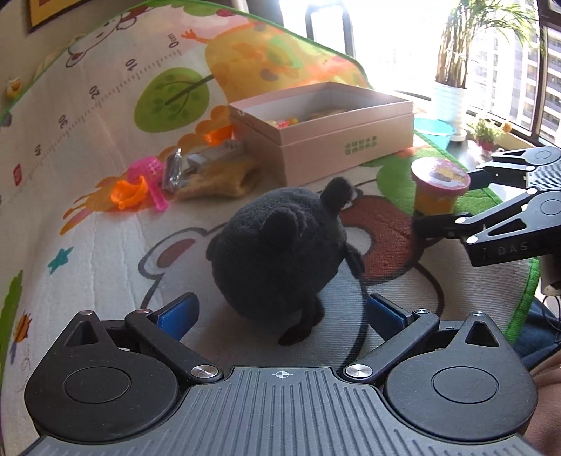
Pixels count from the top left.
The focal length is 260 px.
the tan cloth at (x=221, y=179) distance to camera (metres) = 0.270
the spot at pixel (x=308, y=12) distance to camera (metres) = 2.253
the spot at pixel (x=232, y=261) distance to camera (metres) = 0.124
